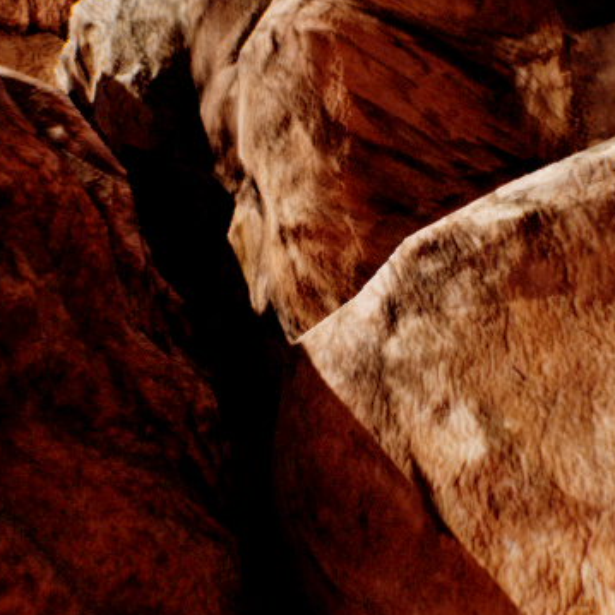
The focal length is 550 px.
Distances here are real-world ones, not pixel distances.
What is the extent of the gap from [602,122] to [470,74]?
1966 mm

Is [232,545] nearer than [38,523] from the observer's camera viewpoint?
No

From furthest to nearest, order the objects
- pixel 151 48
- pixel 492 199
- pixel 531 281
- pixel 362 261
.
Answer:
1. pixel 151 48
2. pixel 362 261
3. pixel 492 199
4. pixel 531 281

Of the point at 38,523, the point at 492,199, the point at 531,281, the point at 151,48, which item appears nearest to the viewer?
the point at 38,523

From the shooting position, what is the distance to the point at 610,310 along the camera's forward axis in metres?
3.87

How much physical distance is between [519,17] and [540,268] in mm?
5944

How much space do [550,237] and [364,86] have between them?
3.56 m

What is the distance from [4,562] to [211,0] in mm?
9894

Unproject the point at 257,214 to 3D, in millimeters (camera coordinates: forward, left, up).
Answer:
(8443, 734, 1451)

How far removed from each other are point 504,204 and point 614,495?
2216mm

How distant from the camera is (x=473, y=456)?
3901 mm

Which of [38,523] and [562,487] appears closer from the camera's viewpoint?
[38,523]

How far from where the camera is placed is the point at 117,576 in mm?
3512

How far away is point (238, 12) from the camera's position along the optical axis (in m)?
9.70

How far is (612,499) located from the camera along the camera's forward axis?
3596 millimetres

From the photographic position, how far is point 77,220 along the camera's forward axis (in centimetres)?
505

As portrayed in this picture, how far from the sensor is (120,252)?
638 centimetres

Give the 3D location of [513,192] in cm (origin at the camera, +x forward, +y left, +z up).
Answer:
(431, -170, 95)

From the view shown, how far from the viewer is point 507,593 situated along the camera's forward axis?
3861 mm

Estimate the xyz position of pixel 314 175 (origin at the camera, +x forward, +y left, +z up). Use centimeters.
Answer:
(654, -10, 162)

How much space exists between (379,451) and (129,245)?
3.94m

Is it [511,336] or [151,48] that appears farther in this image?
[151,48]

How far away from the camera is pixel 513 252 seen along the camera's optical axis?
13.4ft
